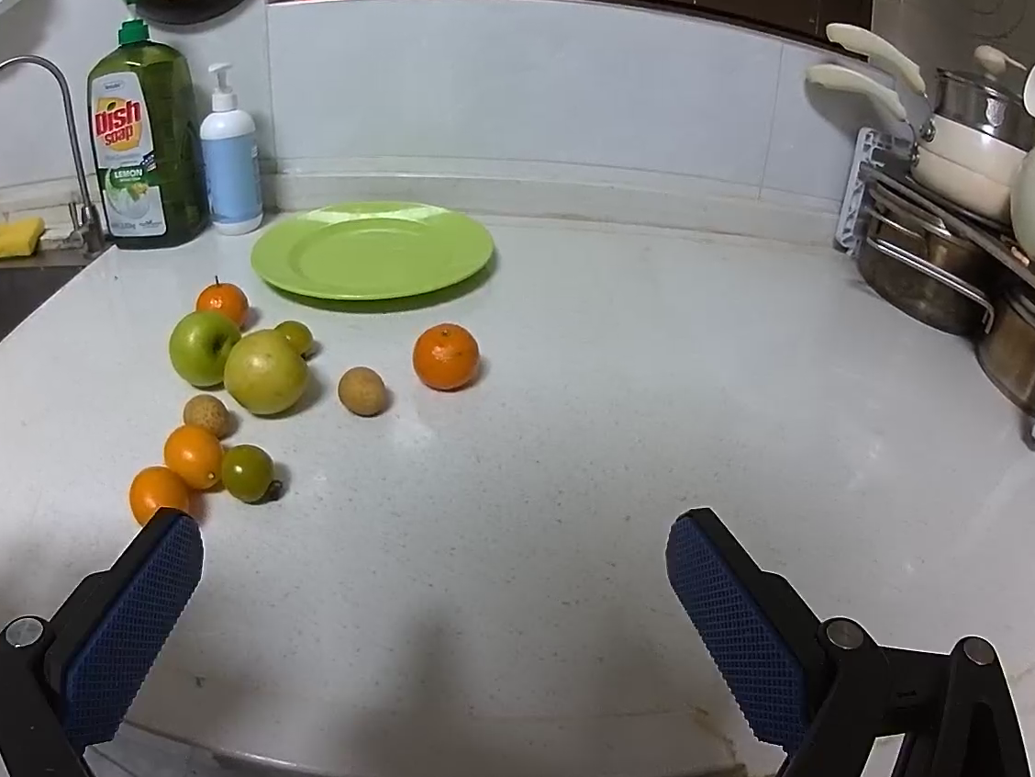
the orange near <444, 354> how wide
roughly 4.1cm
Which is nearer to us in this shot, the green plate near <342, 252> or the green fruit near <245, 463>?
the green fruit
